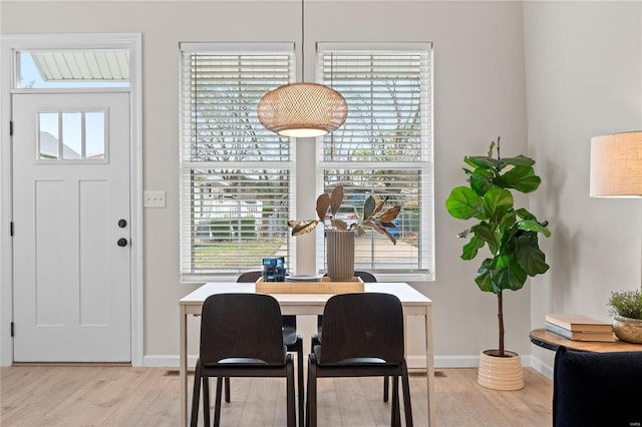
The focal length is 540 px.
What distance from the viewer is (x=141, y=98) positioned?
13.4ft

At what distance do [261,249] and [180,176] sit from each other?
827 mm

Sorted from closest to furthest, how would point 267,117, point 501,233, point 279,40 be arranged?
point 267,117
point 501,233
point 279,40

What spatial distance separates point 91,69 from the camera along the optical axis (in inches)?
164

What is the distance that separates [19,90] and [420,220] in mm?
3251

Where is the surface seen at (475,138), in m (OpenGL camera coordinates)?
(1.18, 0.57, -4.09)

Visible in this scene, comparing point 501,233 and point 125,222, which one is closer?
point 501,233

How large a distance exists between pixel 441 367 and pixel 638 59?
97.0 inches

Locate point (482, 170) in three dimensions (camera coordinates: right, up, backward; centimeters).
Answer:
(106, 28, -355)

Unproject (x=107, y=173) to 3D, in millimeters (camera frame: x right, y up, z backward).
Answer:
(-1633, 303, -4117)

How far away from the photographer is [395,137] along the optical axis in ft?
13.6

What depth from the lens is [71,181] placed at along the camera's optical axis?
13.5 feet

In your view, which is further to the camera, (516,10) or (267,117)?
(516,10)

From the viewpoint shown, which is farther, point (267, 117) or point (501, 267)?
point (501, 267)

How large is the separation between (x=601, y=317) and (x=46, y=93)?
416 centimetres

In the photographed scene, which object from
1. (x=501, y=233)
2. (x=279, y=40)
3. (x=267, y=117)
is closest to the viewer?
(x=267, y=117)

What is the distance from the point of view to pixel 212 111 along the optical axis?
4137mm

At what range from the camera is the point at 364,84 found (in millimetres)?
4137

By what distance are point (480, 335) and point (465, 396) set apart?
2.61ft

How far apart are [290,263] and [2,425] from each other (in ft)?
6.83

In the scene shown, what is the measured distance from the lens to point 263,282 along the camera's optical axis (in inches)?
114

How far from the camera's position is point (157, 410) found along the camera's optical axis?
123 inches

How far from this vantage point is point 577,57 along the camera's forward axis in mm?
3365
